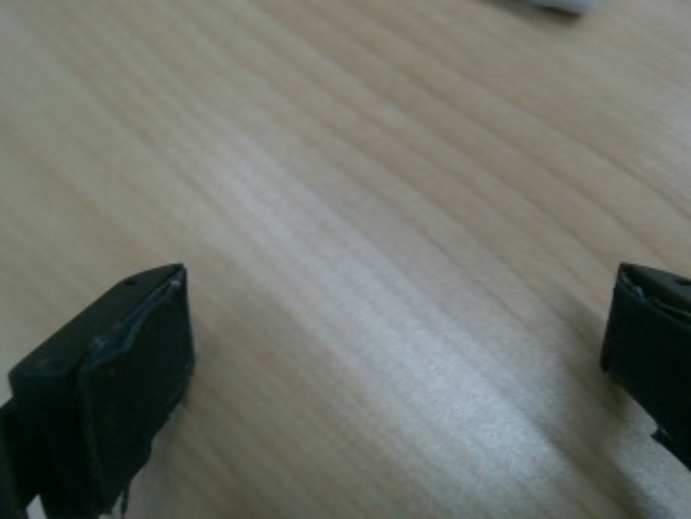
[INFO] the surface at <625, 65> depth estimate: 13.3 centimetres
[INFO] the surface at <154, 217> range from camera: 11.6 centimetres
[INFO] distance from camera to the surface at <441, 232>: 11.2 centimetres
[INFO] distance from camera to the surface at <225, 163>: 12.2 centimetres
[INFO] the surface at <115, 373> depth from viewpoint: 6.3 centimetres
